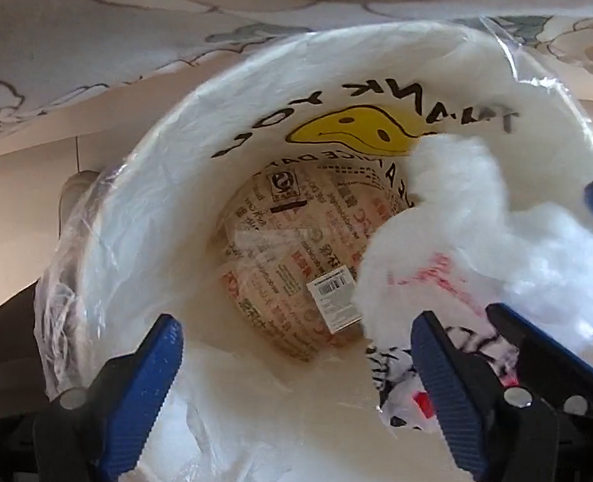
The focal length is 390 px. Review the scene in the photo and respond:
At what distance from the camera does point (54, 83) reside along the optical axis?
7.0cm

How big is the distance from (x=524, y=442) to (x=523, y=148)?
0.532ft

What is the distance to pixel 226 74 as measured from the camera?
0.386 feet

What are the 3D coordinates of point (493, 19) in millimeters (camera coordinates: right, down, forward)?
(75, -83, 116)

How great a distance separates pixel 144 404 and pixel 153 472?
2.35 inches

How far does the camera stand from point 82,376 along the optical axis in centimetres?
10.8

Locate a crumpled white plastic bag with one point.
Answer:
(462, 244)

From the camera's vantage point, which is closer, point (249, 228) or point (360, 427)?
point (360, 427)

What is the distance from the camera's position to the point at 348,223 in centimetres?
38.8

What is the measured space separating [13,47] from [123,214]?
0.290 ft

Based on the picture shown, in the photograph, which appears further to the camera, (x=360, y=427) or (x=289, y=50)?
(x=360, y=427)

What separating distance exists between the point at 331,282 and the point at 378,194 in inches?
3.79

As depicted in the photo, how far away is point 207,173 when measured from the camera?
0.212m

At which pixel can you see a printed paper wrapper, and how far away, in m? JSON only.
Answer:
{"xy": [290, 257], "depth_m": 0.384}

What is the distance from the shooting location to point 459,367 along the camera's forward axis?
0.087 metres

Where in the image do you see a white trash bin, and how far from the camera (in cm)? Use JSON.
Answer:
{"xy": [143, 206], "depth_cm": 14.4}

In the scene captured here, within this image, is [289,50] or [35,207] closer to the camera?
[289,50]

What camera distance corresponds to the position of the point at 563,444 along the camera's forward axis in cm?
6.2

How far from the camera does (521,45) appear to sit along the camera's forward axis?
5.09 inches

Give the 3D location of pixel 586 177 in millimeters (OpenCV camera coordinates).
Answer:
(138, -28, 147)
